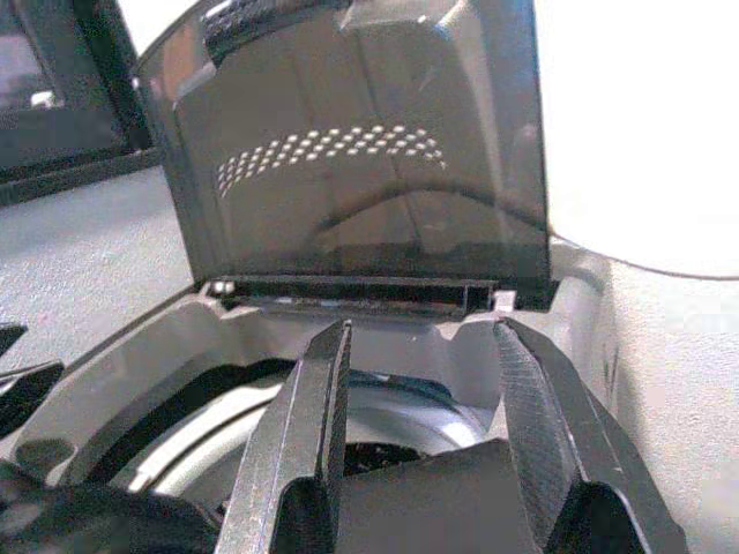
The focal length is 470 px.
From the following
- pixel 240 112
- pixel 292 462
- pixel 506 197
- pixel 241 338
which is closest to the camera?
pixel 292 462

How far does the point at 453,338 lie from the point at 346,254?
14.2 cm

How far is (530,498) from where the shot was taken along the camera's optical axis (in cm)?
8.1

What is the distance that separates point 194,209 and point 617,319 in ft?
1.589

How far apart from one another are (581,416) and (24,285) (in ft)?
2.167

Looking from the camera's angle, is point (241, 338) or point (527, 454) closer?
point (527, 454)

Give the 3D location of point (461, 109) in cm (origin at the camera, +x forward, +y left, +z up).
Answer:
(34.4, -6.7, 11.9)

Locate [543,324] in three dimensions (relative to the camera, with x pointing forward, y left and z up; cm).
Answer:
(32.0, -11.9, -3.8)

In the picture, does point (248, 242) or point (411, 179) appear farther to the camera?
point (248, 242)

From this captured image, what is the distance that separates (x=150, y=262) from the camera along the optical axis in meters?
0.693

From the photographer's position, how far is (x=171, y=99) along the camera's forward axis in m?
0.488

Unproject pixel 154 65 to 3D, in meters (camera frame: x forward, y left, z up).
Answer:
(0.482, 0.224, 0.212)

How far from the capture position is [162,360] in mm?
526

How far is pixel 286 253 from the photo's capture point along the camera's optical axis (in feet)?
1.669

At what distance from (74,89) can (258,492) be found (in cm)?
72.2

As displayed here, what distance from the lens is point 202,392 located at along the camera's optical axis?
0.559 m

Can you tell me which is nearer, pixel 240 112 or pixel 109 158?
pixel 240 112

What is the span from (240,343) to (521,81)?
407 millimetres

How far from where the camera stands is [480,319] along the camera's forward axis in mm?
354

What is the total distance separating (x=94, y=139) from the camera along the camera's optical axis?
63.1 cm

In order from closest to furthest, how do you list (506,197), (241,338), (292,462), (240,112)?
(292,462) → (506,197) → (240,112) → (241,338)

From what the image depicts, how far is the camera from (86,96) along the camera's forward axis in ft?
2.055

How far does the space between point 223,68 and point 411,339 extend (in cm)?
31.0
